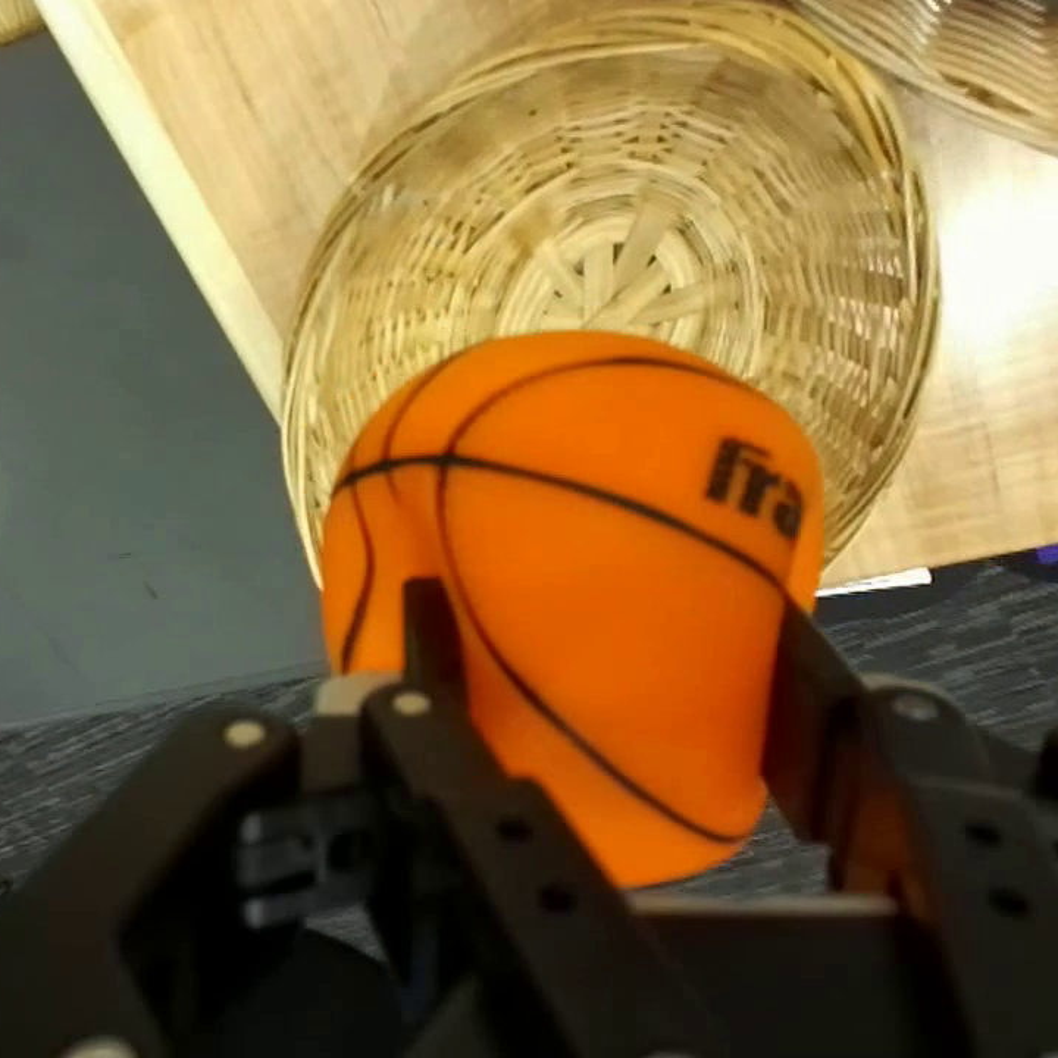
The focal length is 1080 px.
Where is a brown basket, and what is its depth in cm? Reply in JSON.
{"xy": [653, 185], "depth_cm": 31.5}
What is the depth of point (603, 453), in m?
0.156
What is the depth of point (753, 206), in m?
0.309
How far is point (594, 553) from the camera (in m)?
0.152
